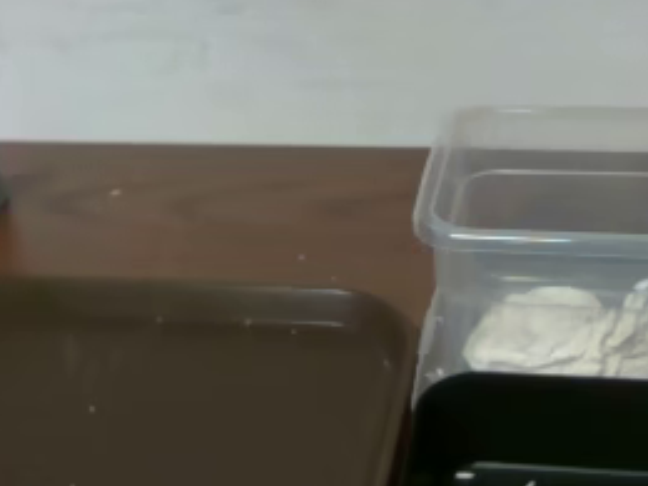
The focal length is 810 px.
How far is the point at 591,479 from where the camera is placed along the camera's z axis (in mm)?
310

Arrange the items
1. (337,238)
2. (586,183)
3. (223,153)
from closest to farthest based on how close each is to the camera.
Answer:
(586,183), (337,238), (223,153)

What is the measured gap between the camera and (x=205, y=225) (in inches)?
21.35

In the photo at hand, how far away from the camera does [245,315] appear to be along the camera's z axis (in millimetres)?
434

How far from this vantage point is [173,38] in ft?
2.068

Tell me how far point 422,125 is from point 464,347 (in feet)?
1.016

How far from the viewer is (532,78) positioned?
1.903ft

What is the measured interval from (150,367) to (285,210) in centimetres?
17.6

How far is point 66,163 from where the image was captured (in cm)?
65.3

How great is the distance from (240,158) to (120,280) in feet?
0.660

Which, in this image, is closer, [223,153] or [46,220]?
[46,220]

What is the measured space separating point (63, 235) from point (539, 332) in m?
0.338

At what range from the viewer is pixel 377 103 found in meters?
0.617

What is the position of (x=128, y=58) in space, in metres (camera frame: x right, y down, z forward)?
(-0.146, -0.140, 0.646)

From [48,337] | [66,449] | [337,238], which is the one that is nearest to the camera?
[66,449]

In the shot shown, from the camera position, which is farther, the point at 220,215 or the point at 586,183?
the point at 220,215

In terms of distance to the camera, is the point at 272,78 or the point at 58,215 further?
the point at 272,78

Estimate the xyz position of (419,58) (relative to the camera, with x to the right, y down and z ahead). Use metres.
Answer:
(0.071, -0.135, 0.593)

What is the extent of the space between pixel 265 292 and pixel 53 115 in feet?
1.109

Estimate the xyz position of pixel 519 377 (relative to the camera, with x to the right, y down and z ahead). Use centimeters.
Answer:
(7.6, 5.3, 30.8)

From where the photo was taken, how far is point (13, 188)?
24.52 inches

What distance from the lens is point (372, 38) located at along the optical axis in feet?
1.949

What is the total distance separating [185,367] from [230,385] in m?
0.028
